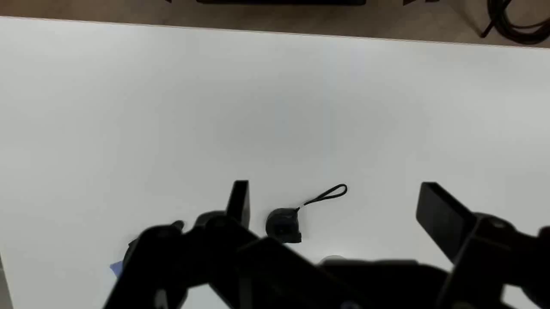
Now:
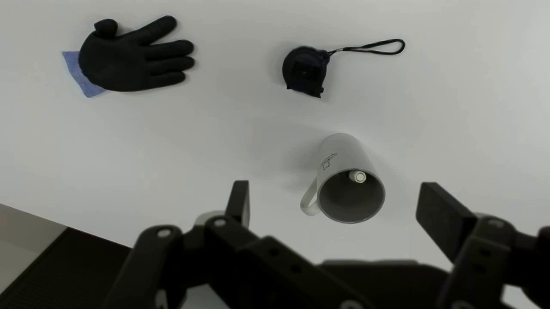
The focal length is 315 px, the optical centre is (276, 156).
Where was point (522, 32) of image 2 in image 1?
[425, 154]
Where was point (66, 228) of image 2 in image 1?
out of view
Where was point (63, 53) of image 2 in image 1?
[111, 265]
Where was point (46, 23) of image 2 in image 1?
[95, 250]
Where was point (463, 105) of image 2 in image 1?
[410, 210]
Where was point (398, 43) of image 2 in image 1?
[342, 187]
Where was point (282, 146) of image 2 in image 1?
hidden
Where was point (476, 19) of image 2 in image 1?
[389, 156]
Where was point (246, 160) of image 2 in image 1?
hidden
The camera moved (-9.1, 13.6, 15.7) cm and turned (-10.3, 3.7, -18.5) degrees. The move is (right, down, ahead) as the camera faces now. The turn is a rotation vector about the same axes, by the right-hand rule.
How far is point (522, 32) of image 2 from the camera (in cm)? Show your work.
Same point in image 1: (425, 154)
Lens distortion: small
Without the rotation = (425, 154) rotated by (10.3, -3.7, 18.5) degrees = (404, 142)
Shift in x = 404 - 522 = -118 px
Pixels from centre = 404 - 276 = 128 px
Depth = (focal length * move right - pixels from centre * move ahead) / shift = (315 * (-9.1) - 128 * 15.7) / (-118) = (-2866.5 - 2009.6) / (-118) = -4876.1 / (-118) = 41.3 cm
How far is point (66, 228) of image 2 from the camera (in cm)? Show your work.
Same point in image 1: out of view, so can't triangulate
Estimated depth ≈ 93.3 cm
